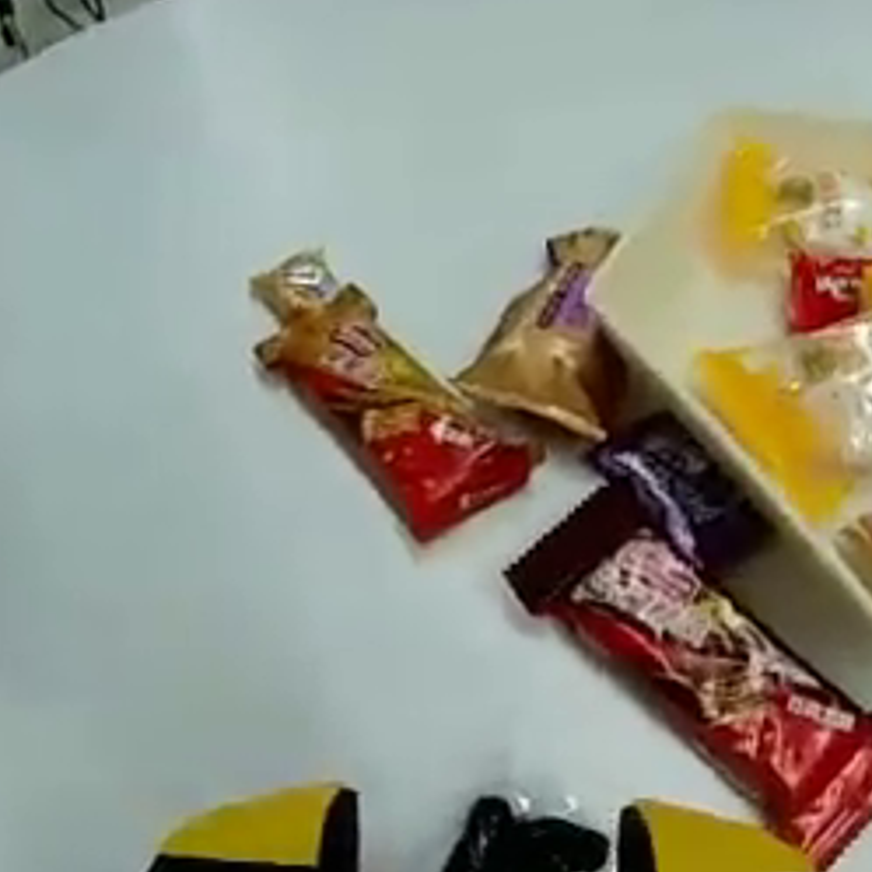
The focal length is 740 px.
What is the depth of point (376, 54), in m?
0.35
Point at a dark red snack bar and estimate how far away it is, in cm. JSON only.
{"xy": [821, 761], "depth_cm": 12.7}
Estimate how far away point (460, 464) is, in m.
0.18
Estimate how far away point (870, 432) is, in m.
0.16
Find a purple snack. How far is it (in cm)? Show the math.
Location: (688, 492)
Edge pixels: (625, 432), (749, 556)
Size in the image = √((749 - 625)² + (556 - 432)²) = 175 px
Physical size ≈ 4.3 cm
Distance = focal length × physical size / size in the image = 740 × 4.3 / 175 = 18.2 cm
